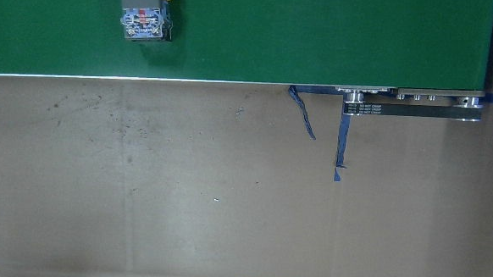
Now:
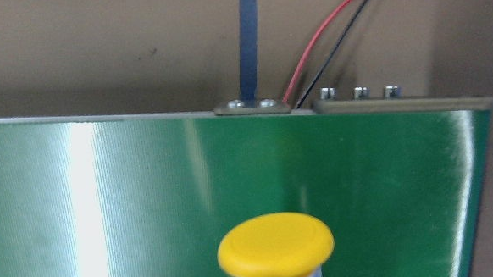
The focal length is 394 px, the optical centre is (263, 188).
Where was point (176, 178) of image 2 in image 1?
out of view
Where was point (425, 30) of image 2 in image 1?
out of view
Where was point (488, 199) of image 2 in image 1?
out of view
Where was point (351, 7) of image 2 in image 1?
out of view
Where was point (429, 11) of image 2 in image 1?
out of view
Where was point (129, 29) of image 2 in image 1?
out of view
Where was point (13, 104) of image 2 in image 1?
out of view
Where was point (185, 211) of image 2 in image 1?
out of view
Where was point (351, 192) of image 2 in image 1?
out of view
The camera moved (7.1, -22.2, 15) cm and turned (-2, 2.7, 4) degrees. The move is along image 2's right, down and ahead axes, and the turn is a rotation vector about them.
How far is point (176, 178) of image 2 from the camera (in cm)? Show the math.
Same point in image 1: out of view, so can't triangulate
Depth ~ 17.8 cm
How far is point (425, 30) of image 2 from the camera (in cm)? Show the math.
Same point in image 1: out of view, so can't triangulate
Depth ~ 22.8 cm
